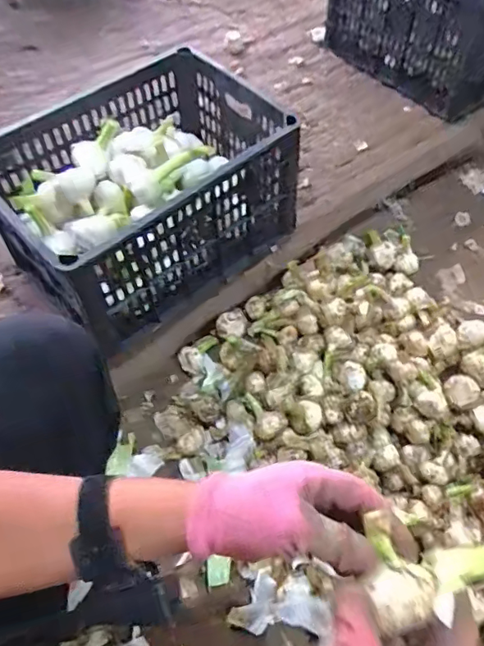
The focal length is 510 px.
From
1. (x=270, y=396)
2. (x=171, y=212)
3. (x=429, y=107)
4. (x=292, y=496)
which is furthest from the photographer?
(x=429, y=107)

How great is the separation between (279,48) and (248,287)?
2.365 feet

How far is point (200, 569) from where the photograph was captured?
72.3cm

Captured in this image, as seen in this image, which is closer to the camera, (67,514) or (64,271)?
(67,514)

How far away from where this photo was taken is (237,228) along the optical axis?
863mm

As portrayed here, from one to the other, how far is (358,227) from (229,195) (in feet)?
1.495

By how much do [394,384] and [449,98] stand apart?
2.365ft

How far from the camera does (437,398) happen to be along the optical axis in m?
0.824

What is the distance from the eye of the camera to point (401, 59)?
1220 mm

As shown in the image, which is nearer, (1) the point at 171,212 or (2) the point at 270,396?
(1) the point at 171,212

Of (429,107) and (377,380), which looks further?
(429,107)

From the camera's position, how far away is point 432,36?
1147 millimetres

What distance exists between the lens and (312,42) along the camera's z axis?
1352 mm

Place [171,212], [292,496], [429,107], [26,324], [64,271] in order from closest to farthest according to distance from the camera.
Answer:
[292,496], [26,324], [64,271], [171,212], [429,107]

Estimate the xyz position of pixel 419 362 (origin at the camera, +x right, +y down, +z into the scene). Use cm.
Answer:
(31.9, 7.4, 89.0)

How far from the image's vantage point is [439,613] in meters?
0.273

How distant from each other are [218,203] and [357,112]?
58.5 cm

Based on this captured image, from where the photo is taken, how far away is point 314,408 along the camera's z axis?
2.663ft

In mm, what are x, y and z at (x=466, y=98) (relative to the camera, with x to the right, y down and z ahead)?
(518, -506, 1208)

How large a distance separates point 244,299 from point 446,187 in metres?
0.603

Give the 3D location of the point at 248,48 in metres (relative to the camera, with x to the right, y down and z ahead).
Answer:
(0.019, -0.669, 1.338)

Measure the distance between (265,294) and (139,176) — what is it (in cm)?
33.7

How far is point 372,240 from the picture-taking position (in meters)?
1.115
